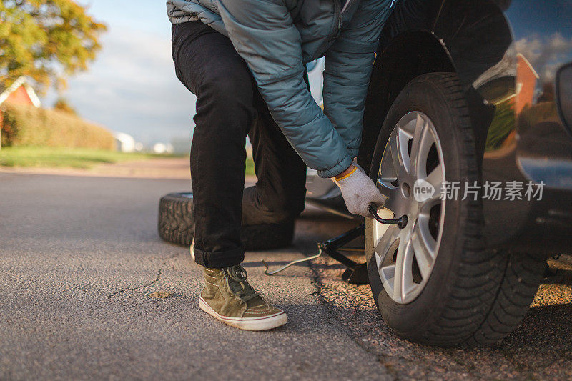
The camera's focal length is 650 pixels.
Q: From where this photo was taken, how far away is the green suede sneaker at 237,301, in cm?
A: I'd estimate 162.5 centimetres.
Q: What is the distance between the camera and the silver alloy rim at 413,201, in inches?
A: Roughly 60.8 inches from the viewpoint.
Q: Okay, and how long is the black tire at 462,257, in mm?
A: It's about 577 millimetres long.
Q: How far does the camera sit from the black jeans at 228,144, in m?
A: The camera is 1.606 metres from the black jeans at 228,144.
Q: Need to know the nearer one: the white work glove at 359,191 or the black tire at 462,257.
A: Closer: the black tire
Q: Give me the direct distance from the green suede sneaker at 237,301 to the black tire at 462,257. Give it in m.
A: About 0.572 metres, straight-line.
